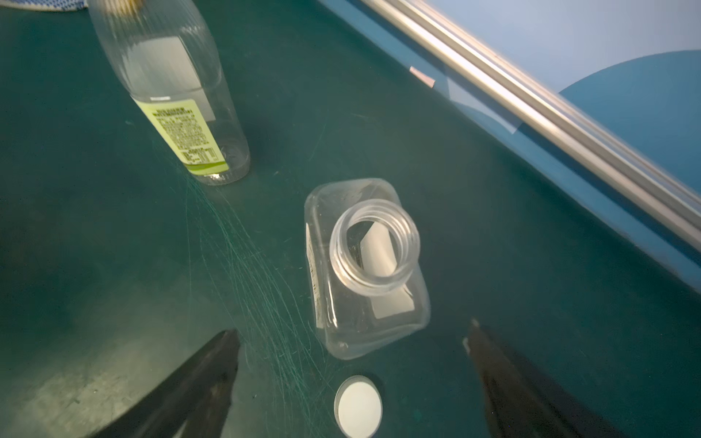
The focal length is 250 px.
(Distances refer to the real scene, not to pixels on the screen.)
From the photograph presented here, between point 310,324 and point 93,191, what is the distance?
25.0 centimetres

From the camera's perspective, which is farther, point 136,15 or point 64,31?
point 64,31

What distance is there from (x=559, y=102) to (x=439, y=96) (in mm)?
151

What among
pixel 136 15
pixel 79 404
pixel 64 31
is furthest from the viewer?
pixel 64 31

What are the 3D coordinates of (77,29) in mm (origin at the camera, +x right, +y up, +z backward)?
(-356, 211, -317)

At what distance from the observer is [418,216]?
299 mm

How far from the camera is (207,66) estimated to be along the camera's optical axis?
164 mm

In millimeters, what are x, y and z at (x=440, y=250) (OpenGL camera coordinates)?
(105, -50, -287)

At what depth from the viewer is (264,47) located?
0.363 meters

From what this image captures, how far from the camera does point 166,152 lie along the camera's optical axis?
275 millimetres

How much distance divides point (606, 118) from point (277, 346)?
0.428 metres

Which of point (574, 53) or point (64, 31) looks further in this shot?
point (64, 31)

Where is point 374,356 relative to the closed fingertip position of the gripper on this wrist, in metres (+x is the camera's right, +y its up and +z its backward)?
(0.017, -0.082, -0.138)

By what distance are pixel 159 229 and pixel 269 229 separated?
0.105 m

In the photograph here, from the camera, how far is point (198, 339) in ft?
0.704

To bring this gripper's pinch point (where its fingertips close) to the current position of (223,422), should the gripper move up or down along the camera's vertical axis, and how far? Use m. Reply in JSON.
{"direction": "down", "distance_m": 0.022}

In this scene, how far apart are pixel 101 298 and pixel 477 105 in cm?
49.2

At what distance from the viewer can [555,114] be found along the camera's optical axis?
0.295 meters

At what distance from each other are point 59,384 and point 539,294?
0.456 m

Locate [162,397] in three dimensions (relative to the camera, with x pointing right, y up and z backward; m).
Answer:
(-0.047, -0.045, -0.061)

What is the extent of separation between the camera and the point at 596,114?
289mm

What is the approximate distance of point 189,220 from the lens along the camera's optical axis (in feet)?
0.825

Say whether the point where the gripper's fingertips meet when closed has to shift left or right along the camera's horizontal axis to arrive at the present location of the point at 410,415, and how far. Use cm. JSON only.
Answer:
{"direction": "right", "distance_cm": 4.8}

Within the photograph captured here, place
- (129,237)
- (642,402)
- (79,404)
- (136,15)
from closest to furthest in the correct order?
(136,15) < (79,404) < (129,237) < (642,402)

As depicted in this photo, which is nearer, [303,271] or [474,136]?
[303,271]

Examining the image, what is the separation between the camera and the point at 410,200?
305 millimetres

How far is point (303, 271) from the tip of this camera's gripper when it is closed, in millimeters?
167
